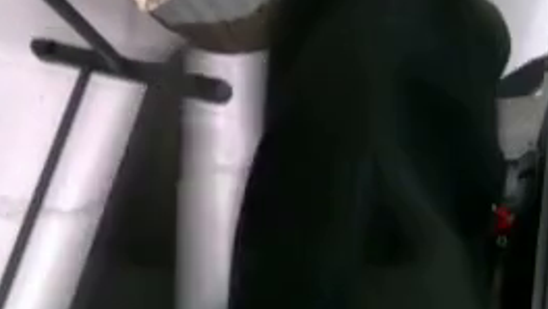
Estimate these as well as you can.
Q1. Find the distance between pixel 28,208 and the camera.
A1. ~117.6 cm

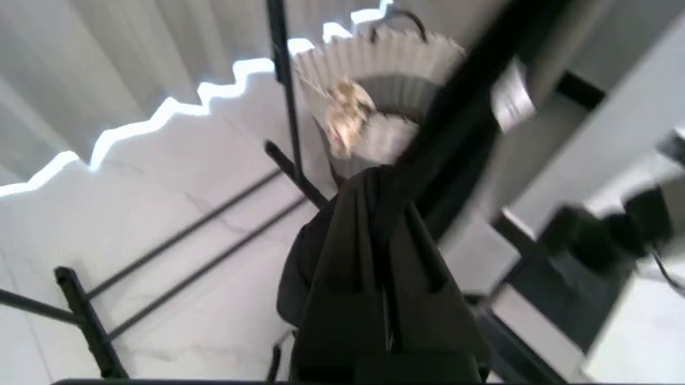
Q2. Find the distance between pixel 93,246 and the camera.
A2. ~105.0 cm

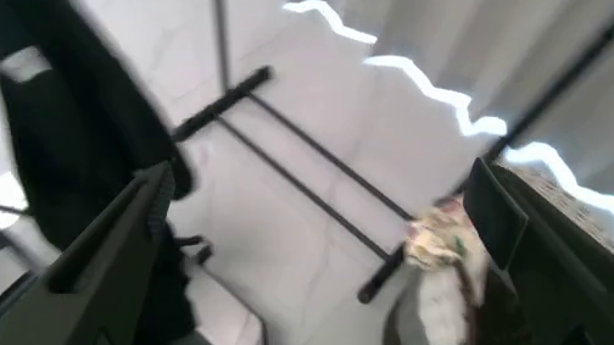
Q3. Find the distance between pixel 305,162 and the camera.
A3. ~122.3 cm

